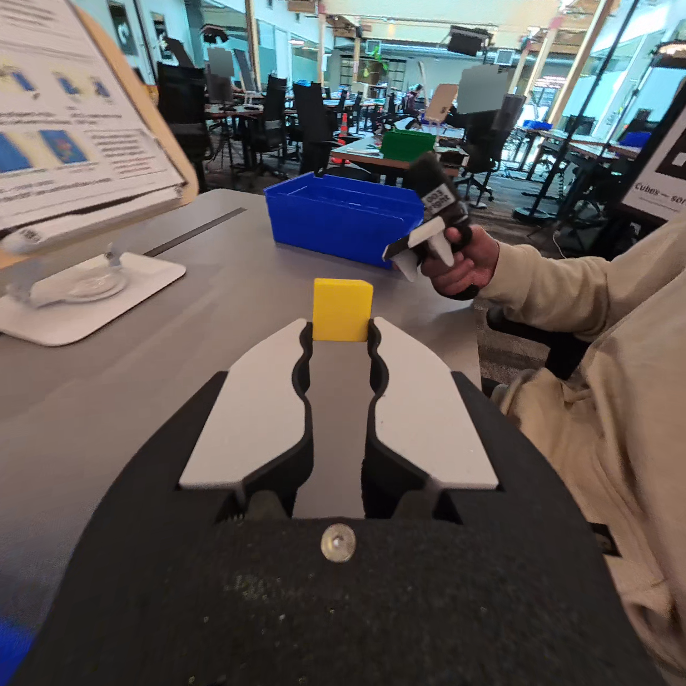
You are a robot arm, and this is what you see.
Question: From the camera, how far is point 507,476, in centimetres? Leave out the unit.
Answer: 6.3

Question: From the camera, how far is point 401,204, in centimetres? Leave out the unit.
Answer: 66.5

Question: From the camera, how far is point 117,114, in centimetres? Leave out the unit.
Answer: 36.6

